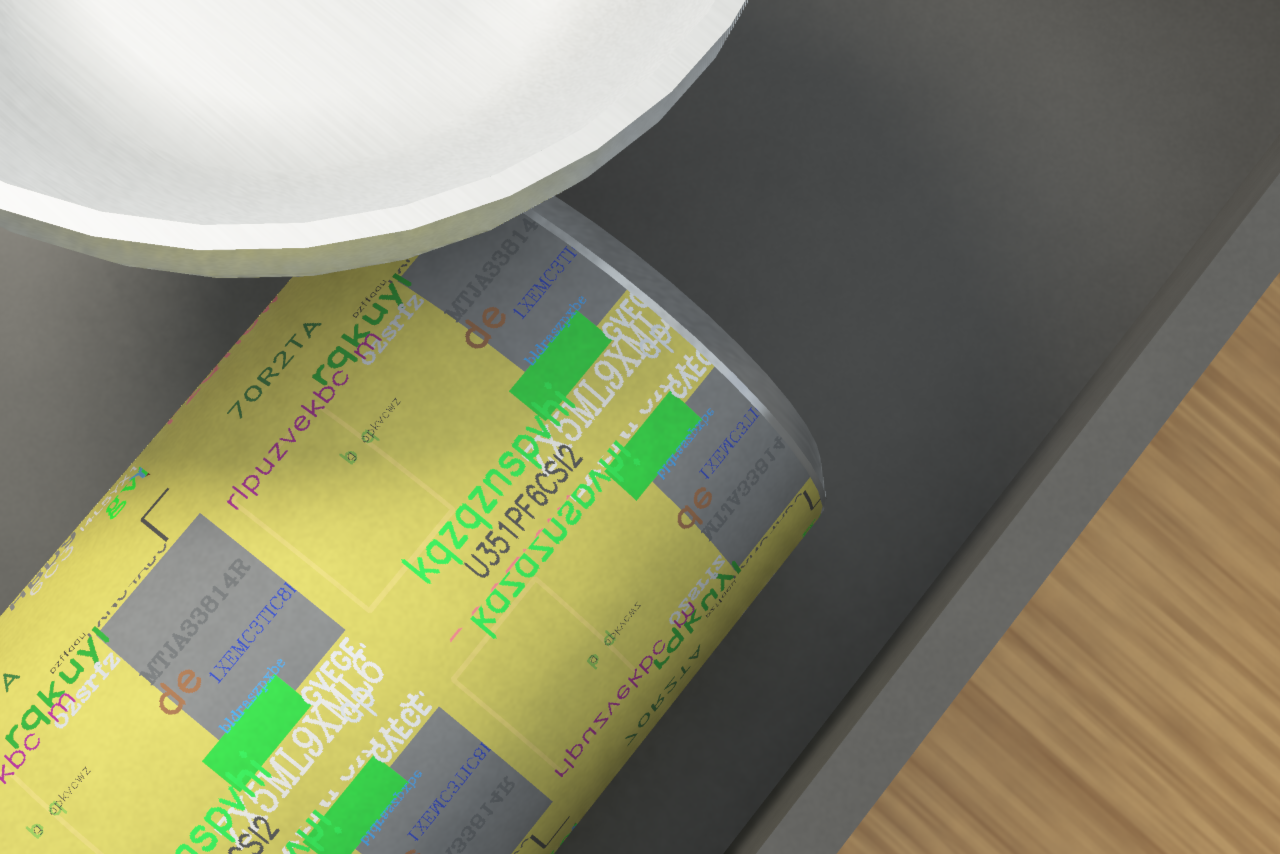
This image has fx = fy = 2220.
Question: Let me check the distance from the surface at (277, 758) to the surface at (1078, 354).
Answer: 147 mm

Question: So which is further, the surface at (818, 780) or the surface at (1244, 519)?
Answer: The surface at (1244, 519)

Question: Would you say the surface at (349, 207) or the surface at (1078, 354) is farther from the camera?
Answer: The surface at (1078, 354)

Question: Depth of the surface at (277, 758) from the viewer?
Answer: 251 mm

Question: What distance is the surface at (848, 503) from the camera at?
Answer: 333 mm

